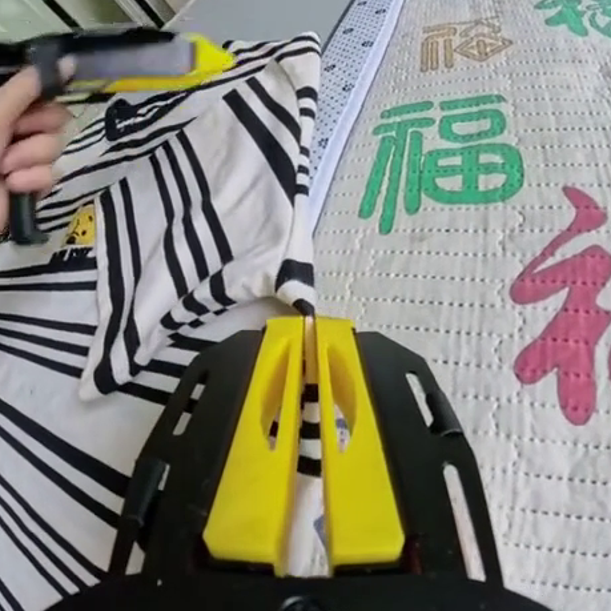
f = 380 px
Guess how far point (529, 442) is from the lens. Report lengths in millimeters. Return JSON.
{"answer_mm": 147}
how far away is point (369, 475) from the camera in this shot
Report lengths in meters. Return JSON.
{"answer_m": 0.068}
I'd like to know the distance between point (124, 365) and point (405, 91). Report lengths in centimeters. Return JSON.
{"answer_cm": 31.0}
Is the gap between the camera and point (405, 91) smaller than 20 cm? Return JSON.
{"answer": false}
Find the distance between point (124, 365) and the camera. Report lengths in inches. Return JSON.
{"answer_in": 9.9}
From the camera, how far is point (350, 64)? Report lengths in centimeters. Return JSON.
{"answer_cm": 32.3}
